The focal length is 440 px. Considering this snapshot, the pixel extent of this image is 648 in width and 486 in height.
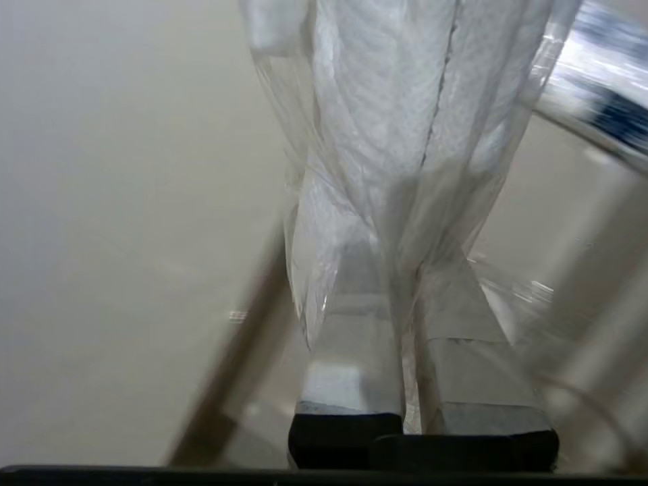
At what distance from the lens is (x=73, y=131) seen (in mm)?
349

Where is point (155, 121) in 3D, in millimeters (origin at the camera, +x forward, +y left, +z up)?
(332, 122, 89)

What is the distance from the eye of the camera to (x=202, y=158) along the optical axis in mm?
328

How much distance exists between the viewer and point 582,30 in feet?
1.297

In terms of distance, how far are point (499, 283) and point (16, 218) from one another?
0.470 metres

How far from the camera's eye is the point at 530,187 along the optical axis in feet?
1.518

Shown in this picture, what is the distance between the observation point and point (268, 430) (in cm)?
60.0

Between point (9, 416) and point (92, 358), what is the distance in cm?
11.3

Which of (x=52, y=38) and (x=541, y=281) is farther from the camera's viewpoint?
(x=541, y=281)

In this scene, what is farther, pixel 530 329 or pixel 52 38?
pixel 530 329

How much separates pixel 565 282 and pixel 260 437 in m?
0.441

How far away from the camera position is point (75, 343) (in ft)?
1.279

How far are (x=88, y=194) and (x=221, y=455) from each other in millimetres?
432

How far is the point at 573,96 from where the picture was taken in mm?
403

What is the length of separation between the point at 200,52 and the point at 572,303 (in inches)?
17.54

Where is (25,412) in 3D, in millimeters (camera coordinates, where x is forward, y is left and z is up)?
(418, 271, -155)

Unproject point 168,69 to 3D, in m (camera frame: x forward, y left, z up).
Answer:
(0.320, 0.109, 0.122)

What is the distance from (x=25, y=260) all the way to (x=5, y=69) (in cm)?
14.8

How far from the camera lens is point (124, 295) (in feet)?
1.209

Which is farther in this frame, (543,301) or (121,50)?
(543,301)

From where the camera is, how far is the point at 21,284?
38.6 cm
